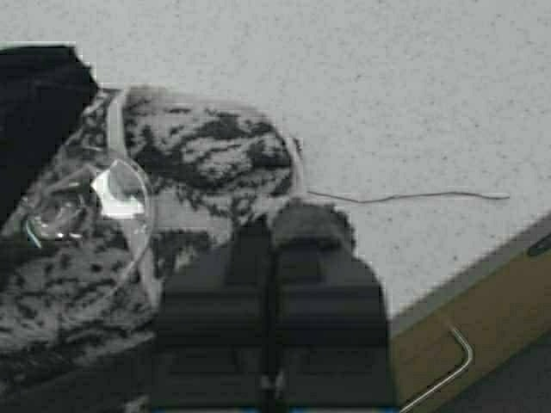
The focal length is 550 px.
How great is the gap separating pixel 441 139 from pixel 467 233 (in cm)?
7.7

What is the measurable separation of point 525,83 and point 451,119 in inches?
2.55

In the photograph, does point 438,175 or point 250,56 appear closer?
point 438,175

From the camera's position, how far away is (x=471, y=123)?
38.0cm

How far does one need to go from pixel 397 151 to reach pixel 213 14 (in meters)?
0.253

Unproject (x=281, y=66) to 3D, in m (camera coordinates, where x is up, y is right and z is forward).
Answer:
(0.105, -0.009, 0.456)

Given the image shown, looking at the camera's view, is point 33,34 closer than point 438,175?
No

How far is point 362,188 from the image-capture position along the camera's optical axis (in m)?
0.363

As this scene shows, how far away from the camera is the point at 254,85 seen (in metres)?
0.451

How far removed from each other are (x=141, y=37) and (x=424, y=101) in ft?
0.945

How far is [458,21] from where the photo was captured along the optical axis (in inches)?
17.53

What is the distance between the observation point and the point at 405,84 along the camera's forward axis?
1.351 ft

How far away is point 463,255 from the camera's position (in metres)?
0.320

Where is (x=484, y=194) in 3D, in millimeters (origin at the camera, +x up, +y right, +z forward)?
(0, 118, 340)

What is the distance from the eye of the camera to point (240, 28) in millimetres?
502

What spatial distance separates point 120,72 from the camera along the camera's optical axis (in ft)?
1.672

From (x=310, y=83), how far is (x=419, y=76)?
84mm

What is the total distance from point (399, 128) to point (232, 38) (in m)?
0.194

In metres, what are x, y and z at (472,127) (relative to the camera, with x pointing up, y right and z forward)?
(0.045, 0.123, 0.377)

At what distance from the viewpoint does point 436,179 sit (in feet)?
1.168

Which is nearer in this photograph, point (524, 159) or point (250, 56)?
point (524, 159)
